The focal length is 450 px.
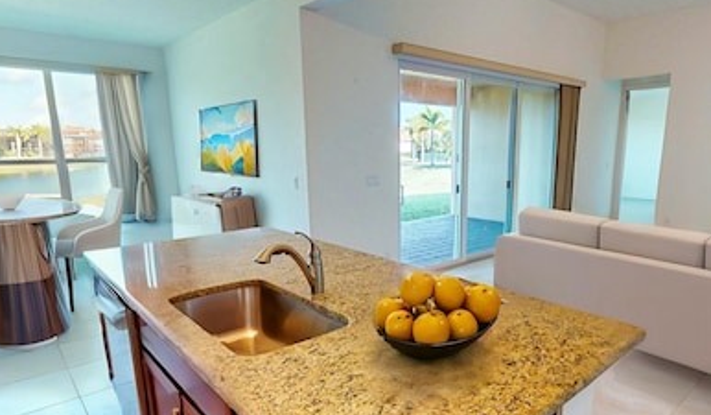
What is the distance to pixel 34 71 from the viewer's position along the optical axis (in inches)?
216

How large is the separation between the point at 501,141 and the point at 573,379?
4.71 meters

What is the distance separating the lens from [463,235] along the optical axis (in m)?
4.91

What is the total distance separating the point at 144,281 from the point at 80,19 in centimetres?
410

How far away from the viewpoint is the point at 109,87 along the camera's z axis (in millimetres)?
5799

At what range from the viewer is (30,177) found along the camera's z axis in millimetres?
5546

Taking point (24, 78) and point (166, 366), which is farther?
point (24, 78)

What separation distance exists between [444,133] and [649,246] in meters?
2.63

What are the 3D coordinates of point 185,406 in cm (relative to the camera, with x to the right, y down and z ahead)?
(-49, 60, 138)

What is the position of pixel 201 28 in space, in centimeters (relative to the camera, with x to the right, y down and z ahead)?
(-155, -184, 518)

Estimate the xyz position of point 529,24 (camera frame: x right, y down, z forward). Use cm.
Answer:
(197, -201, 499)

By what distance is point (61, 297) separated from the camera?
3.65 meters

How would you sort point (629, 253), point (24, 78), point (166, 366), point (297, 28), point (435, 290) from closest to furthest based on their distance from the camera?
point (435, 290)
point (166, 366)
point (629, 253)
point (297, 28)
point (24, 78)

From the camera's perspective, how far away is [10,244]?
3.34 m

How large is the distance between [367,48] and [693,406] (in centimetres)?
345

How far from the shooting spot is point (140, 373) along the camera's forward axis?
1.79 m

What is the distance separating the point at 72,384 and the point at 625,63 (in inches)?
263

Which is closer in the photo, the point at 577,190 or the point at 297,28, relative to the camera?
the point at 297,28

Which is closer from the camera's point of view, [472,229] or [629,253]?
[629,253]

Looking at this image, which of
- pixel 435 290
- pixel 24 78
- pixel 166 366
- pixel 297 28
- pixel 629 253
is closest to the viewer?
pixel 435 290

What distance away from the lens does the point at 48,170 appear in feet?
18.5

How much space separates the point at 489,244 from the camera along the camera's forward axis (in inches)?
213

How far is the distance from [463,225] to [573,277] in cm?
219
